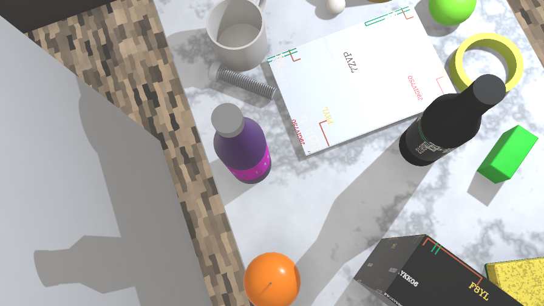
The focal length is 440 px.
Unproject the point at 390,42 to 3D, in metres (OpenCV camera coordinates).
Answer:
(0.178, -0.166, 0.652)

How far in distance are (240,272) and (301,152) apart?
79.3 cm

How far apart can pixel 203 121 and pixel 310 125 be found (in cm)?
16.1

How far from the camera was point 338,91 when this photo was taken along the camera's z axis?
640mm

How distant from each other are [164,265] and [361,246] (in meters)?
0.552

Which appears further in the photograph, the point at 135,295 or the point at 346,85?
the point at 135,295

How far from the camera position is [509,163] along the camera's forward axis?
572mm

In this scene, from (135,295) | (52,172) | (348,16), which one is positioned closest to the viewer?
(52,172)

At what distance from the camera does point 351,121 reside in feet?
2.064

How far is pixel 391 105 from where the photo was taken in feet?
2.070

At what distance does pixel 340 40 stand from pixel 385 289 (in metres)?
0.393

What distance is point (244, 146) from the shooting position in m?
0.465

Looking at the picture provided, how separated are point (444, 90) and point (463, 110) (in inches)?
8.26

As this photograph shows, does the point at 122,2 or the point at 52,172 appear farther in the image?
the point at 122,2

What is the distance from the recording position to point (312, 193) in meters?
0.623

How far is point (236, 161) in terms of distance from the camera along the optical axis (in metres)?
0.485

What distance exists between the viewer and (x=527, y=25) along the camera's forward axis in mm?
1447

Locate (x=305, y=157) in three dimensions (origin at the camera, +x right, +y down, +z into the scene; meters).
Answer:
(0.049, 0.007, 0.634)

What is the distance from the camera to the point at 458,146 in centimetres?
50.4

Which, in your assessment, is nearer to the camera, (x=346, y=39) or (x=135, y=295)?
(x=346, y=39)

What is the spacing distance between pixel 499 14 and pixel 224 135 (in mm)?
504

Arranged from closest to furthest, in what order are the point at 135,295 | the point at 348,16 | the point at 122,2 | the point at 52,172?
the point at 52,172 → the point at 348,16 → the point at 135,295 → the point at 122,2

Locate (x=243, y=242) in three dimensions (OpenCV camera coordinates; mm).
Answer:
(-41, 126, 613)
